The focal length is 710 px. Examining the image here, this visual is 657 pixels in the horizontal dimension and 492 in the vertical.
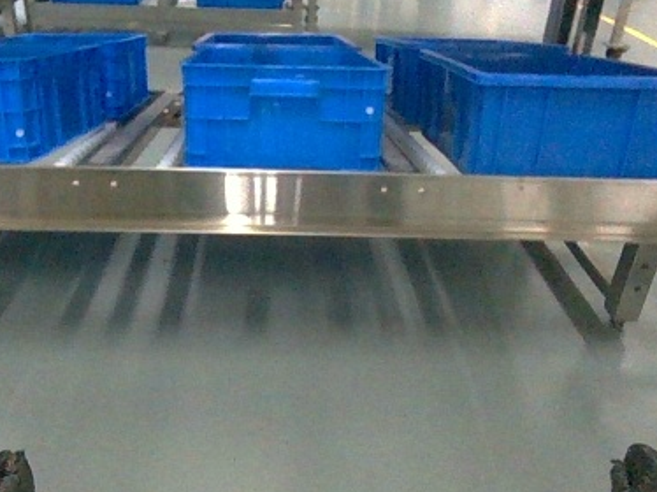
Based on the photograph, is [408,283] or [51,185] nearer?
[51,185]

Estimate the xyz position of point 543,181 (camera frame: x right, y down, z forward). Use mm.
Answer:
(323, -95, 1111)

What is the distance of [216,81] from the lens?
105.3 cm

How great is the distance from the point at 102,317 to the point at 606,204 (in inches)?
36.71

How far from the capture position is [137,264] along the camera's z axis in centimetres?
158.0

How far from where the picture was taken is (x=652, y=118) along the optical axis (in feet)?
3.72

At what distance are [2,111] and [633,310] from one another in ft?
3.95

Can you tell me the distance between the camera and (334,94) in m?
1.08

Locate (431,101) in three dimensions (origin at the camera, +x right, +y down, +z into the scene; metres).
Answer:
(0.193, -0.274, 1.399)

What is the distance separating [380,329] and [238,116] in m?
0.54

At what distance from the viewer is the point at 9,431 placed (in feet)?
3.48

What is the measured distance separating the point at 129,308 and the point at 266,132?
1.763ft

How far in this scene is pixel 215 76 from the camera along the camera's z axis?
104.9 centimetres

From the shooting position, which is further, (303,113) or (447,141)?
(447,141)

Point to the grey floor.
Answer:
(315, 392)

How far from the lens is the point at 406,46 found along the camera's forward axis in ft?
5.04

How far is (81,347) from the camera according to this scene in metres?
1.28

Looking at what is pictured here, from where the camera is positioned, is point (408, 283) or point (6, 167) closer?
point (6, 167)
